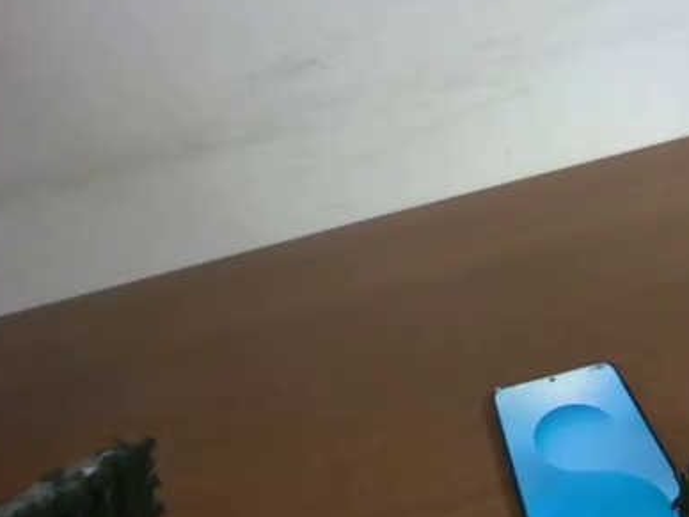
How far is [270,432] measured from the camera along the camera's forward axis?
0.38 metres

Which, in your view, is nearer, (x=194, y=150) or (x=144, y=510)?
(x=144, y=510)

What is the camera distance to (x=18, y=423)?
49.4 centimetres

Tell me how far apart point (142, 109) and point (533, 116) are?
393 millimetres

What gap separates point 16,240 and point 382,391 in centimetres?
48.9

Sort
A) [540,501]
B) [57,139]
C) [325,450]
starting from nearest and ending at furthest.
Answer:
1. [540,501]
2. [325,450]
3. [57,139]

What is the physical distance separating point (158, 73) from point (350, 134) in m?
0.19

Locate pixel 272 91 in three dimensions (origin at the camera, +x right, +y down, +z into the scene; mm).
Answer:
(-67, -164, 589)

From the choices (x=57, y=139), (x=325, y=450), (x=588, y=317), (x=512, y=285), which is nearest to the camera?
(x=325, y=450)

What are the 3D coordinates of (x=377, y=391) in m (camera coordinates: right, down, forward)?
(0.023, 0.089, 0.384)

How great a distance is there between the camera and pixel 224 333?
20.40 inches

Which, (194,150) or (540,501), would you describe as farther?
(194,150)

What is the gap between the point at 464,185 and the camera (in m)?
0.62

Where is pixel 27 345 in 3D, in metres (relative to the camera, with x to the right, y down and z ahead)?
(-0.311, 0.088, 0.623)

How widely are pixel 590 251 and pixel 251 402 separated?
28.7 centimetres

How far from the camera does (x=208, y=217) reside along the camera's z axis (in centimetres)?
65.5

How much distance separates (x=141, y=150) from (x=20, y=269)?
8.10 inches

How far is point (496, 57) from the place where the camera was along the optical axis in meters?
0.56

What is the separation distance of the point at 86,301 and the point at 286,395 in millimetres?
363

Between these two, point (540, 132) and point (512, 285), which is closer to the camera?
point (512, 285)

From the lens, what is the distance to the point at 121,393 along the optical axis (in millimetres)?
484

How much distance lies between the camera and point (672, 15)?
0.53 meters

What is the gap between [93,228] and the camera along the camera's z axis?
667 millimetres
